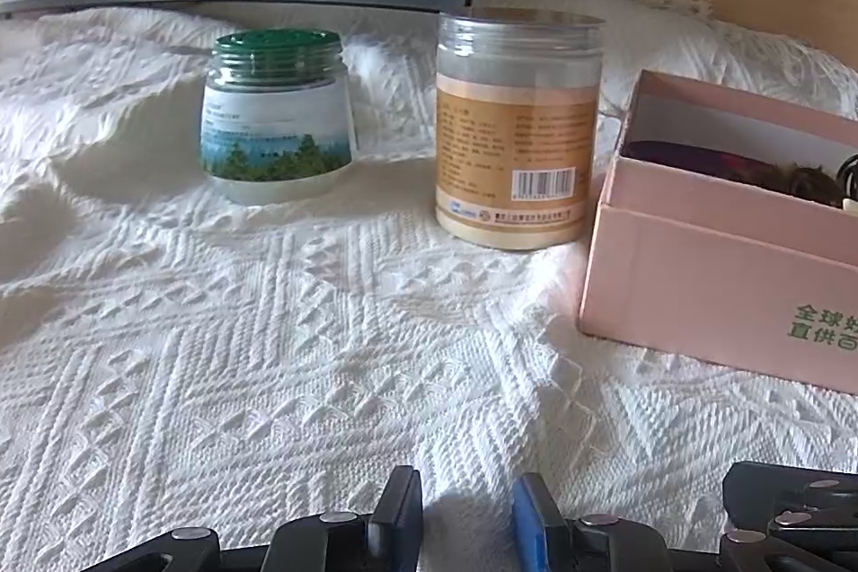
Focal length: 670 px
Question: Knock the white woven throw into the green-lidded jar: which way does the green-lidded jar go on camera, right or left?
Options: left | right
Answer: right

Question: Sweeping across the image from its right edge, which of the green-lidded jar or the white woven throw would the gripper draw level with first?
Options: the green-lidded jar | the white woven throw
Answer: the green-lidded jar

